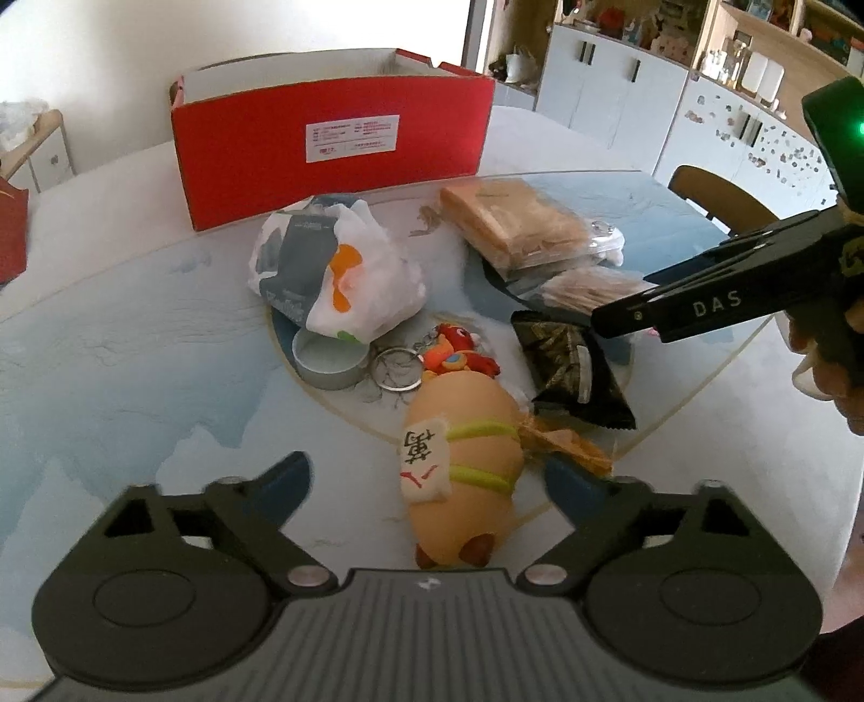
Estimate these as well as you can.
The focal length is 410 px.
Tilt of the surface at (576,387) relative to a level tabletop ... 21 degrees
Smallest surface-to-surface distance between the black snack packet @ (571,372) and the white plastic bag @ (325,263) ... 50 millimetres
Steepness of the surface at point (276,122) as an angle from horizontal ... 87 degrees
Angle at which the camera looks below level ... 49 degrees
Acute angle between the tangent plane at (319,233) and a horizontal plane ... 46 degrees
